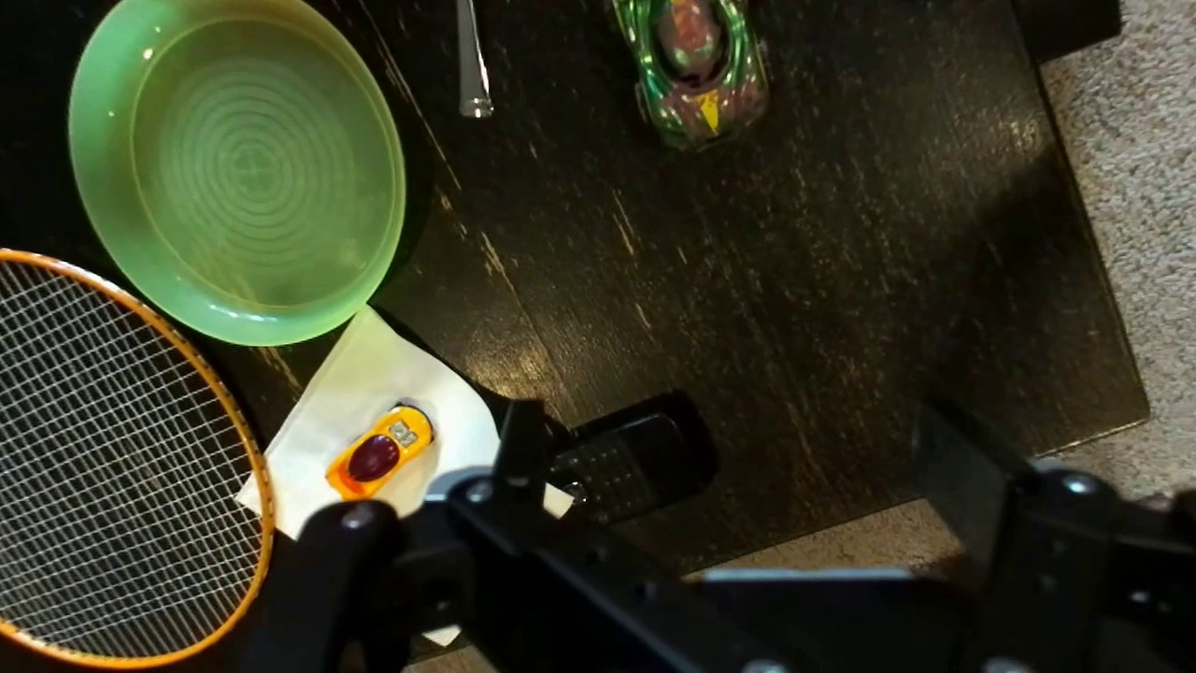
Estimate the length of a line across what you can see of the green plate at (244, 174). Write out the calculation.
Physical size ≈ 18.3 cm
Edges: (73, 173), (405, 173)
Size in the image = 405 − 73 = 332 px
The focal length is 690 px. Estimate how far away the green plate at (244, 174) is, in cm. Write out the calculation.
Depth = focal length × physical size ÷ size in the image = 690 × 18.3 ÷ 332 = 38.0 cm
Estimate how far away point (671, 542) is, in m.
0.398
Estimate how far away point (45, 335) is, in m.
0.425
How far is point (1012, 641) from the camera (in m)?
0.073
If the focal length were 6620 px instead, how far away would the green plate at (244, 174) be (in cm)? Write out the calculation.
Depth = focal length × physical size ÷ size in the image = 6620 × 18.3 ÷ 332 = 364.9 cm
